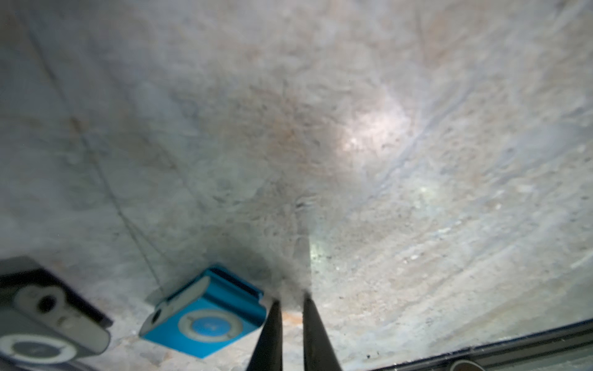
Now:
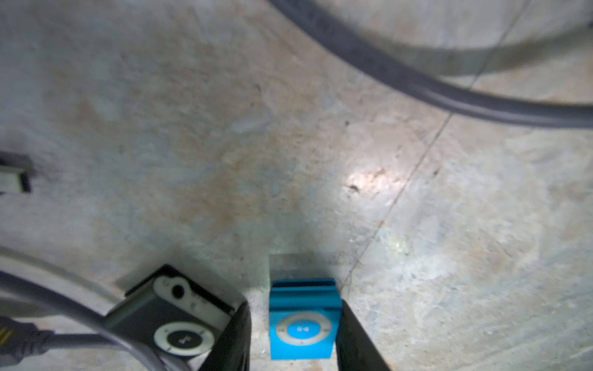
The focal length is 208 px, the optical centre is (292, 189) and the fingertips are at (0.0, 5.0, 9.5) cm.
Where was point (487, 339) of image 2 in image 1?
[416, 266]
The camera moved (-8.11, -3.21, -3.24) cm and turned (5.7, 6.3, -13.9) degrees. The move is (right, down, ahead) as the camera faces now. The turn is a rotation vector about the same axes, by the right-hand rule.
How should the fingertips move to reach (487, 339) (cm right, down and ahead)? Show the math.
Match in image 1: (416, 266)
Lens distortion: small
Without the rotation = (416, 266) rotated by (-5.7, -6.3, 13.9) degrees = (368, 311)
Shift in x = 368 - 487 = -119 px
Pixels from centre = 368 - 292 = 76 px
Depth = (focal length × move right - pixels from centre × move ahead) / shift = (208 × (-8.11) - 76 × (-3.24)) / (-119) = (-1686.88 - (-246.24)) / (-119) = -1440.64 / (-119) = 12.1 cm
Right of the camera ≈ 11.4 cm
Down from the camera ≈ 8.2 cm
Offset = (right, down, depth) - fingertips = (11.4, 8.2, 12.1) - (0.0, 5.0, 9.5) = (11.4, 3.2, 2.6) cm
Would closing now pinch that exact spot? no
